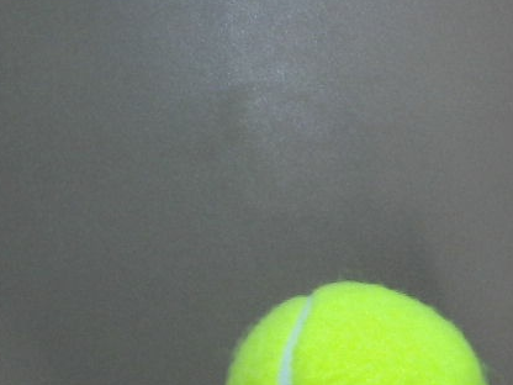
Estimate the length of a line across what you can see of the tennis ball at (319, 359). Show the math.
Actual size: about 6.0 cm
Endpoints: (233, 359), (477, 359)
Size in pixels = 477 - 233 = 244 px
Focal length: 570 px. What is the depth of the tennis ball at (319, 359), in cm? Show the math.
Distance from the camera = focal length * actual size / size in pixels = 570 * 6.0 / 244 = 14.0 cm
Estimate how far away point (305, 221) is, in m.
0.216
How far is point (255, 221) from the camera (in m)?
0.214
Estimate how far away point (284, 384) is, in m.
0.128
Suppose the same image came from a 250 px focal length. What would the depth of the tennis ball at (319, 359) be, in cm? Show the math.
Distance from the camera = focal length * actual size / size in pixels = 250 * 6.0 / 244 = 6.1 cm
